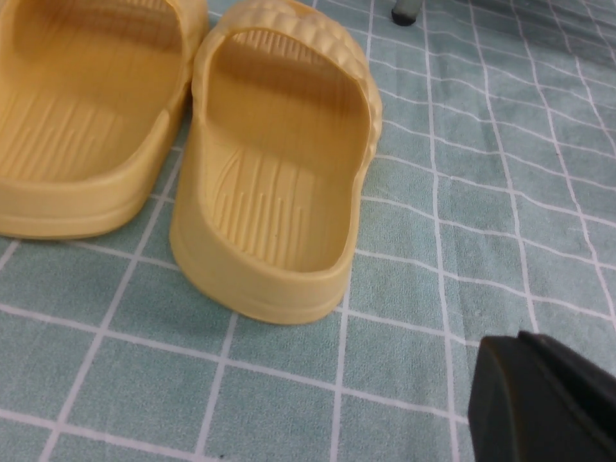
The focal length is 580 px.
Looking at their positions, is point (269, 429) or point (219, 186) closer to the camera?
point (269, 429)

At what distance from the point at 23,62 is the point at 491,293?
264 mm

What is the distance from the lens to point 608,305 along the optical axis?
0.31m

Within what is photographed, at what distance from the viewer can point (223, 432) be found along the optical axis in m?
0.21

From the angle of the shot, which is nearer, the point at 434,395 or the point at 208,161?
the point at 434,395

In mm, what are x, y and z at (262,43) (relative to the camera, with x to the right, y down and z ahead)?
(-28, -115, 355)

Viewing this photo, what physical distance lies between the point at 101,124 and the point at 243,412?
0.514ft

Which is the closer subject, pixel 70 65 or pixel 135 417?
pixel 135 417

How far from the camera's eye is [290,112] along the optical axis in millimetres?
335

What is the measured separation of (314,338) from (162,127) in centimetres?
12.4

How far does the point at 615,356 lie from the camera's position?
28.3 cm

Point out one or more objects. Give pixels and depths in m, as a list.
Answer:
- yellow slides (262,167): 0.291 m

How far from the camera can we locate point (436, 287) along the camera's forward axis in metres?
0.28

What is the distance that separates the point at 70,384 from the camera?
0.668ft

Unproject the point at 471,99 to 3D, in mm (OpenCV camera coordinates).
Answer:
(118, -95, 426)

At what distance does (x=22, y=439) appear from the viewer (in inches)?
7.36

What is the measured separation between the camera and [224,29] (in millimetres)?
278
